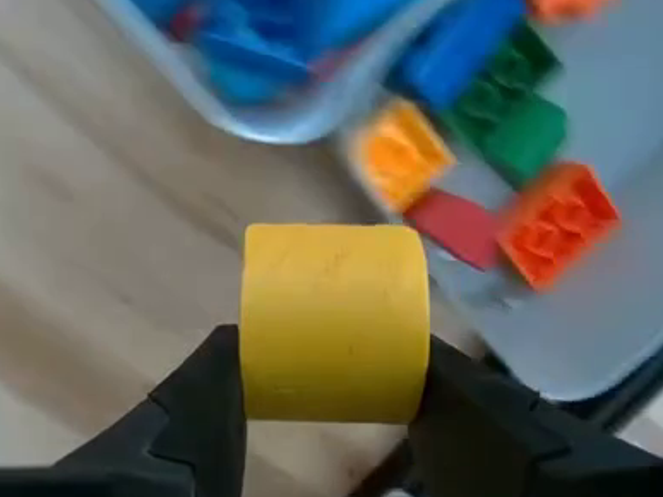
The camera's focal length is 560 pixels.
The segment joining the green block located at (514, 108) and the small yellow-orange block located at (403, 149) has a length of six centimetres.
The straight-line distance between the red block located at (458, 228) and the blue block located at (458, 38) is seven centimetres.
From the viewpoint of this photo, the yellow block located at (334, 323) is nine centimetres away.
